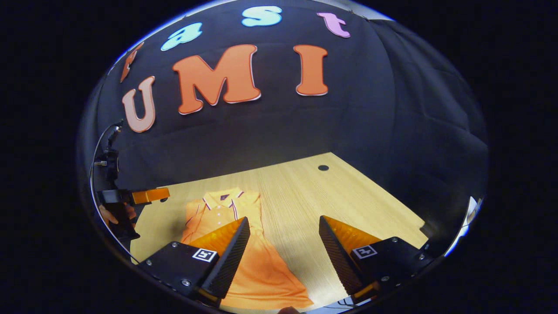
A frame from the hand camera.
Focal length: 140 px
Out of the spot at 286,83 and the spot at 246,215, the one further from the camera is the spot at 286,83.
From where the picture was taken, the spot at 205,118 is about 46 cm away.
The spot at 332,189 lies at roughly 42 cm from the camera.
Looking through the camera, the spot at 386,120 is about 61 cm away.
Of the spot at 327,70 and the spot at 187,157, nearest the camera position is the spot at 327,70.
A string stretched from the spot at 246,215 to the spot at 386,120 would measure 88 cm.
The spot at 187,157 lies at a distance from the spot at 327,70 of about 74 cm.
